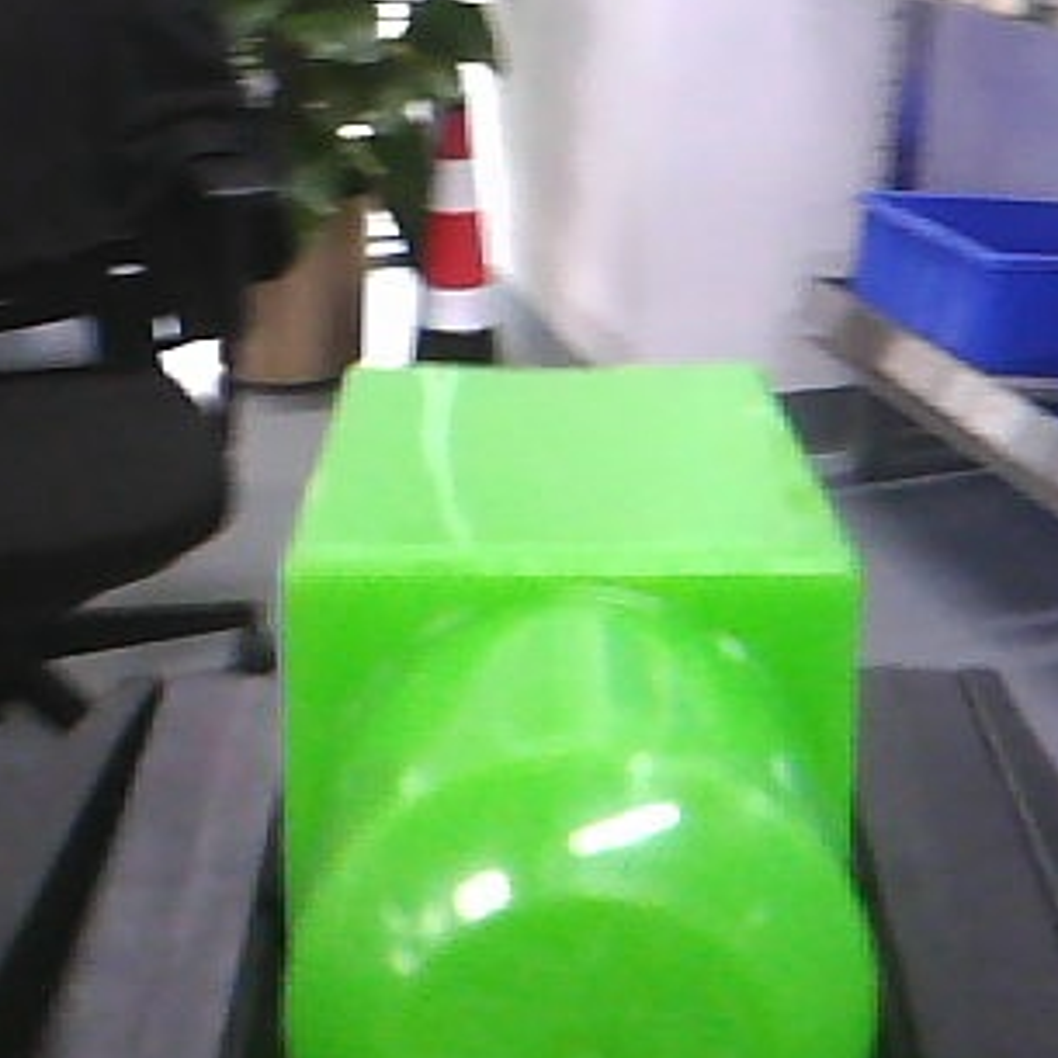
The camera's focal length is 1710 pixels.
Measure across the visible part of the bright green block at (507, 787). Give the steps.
Physical size ≈ 3.0 cm
Edges: (282, 787), (855, 787)
Size in the image = 855 - 282 = 573 px
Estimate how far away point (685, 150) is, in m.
2.373
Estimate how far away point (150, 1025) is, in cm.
8.2
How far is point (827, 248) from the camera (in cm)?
247.2
